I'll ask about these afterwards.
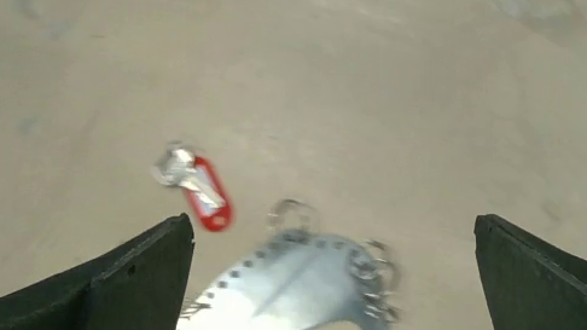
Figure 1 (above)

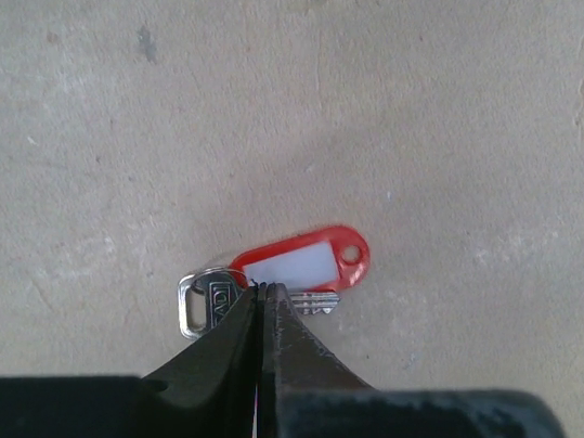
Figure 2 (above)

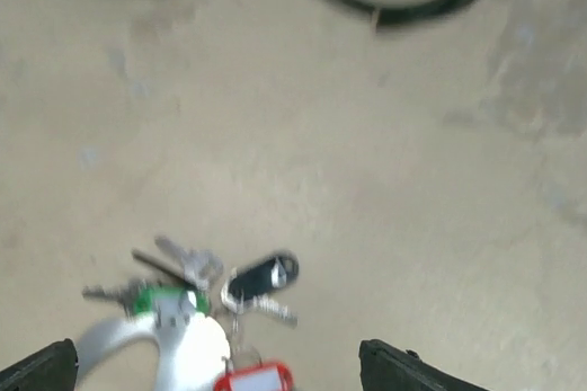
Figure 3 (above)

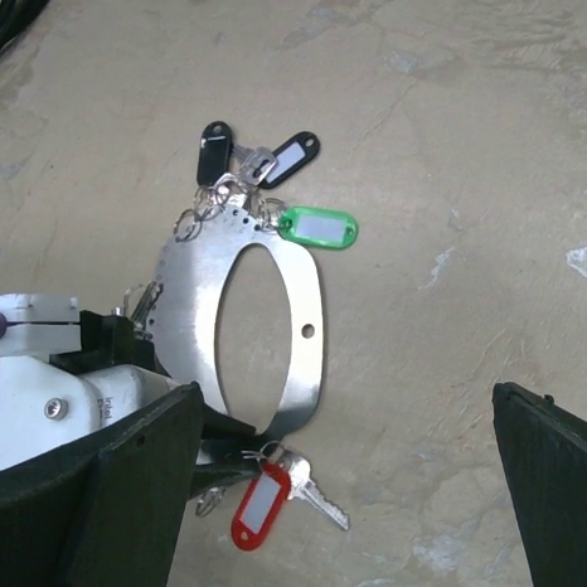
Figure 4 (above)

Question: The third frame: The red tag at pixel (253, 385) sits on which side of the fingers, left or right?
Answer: right

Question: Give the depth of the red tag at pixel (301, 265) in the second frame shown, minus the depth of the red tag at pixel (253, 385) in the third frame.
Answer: -13.8 cm

